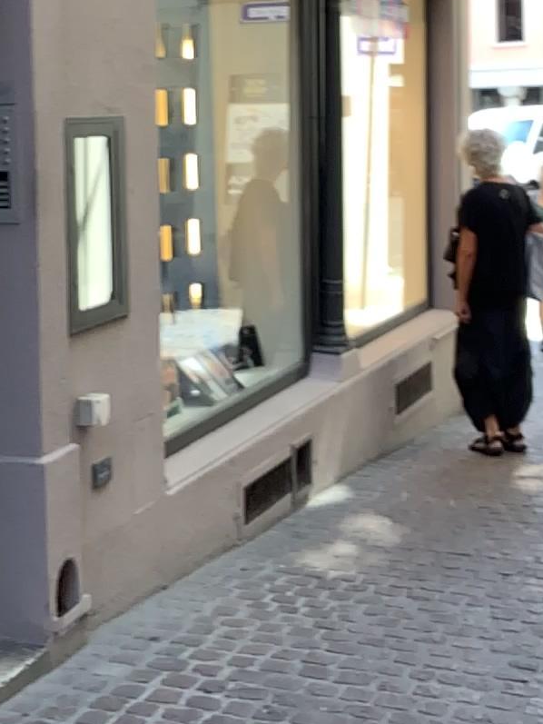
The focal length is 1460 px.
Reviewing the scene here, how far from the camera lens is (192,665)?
13.9 feet

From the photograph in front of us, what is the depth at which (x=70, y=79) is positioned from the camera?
4294mm

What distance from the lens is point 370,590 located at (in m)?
4.95

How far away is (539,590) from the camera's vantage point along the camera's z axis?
5.00 metres

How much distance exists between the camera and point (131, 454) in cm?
476

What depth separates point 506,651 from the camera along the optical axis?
4.44m

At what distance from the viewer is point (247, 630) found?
453cm

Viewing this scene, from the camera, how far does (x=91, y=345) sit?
4524mm

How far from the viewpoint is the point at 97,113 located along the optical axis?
4496mm
